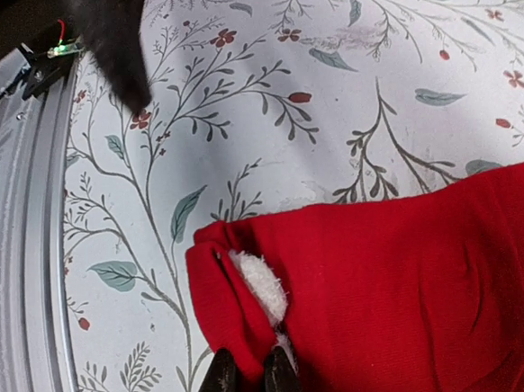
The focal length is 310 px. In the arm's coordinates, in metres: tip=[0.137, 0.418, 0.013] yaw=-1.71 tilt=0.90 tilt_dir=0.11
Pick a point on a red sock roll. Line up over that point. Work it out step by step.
Red sock roll: at (411, 290)
Spot straight below the gripper: (251, 359)
Gap right in the image: about 0.053 m
Gap up in the image: about 0.019 m
Image right, in the arm's axes = (cos(yaw), sin(yaw)) = (cos(-1.71), sin(-1.71)) = (-0.139, -0.990)
Image up, in the arm's axes = (-sin(yaw), cos(yaw)) = (0.990, -0.139)
Move = gap right * image right + gap up * image up = 0.053 * (-0.139, -0.990) + 0.019 * (0.990, -0.139) = (0.011, -0.055) m
New position = tip + move = (0.137, 0.418) + (0.011, -0.055) = (0.148, 0.363) m
Length of the move = sqrt(0.011^2 + (-0.055)^2) = 0.056 m
Lined up before the move (within 0.02 m)? 0.056 >= 0.02, so no
